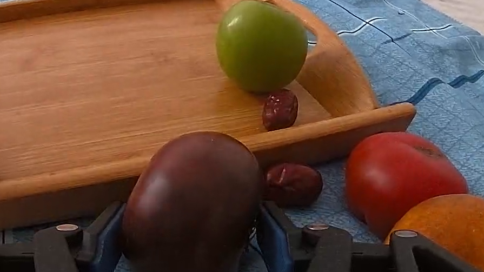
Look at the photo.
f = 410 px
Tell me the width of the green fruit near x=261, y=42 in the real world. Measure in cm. 5.8 cm, roughly.
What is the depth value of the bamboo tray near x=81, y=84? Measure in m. The camera is 0.263 m from the bamboo tray near x=81, y=84.
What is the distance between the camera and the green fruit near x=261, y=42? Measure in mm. It's 234 mm away.
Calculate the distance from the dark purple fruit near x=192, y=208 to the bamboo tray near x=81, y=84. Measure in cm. It comes to 17.4 cm.
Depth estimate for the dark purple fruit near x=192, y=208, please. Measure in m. It's about 0.114 m away.
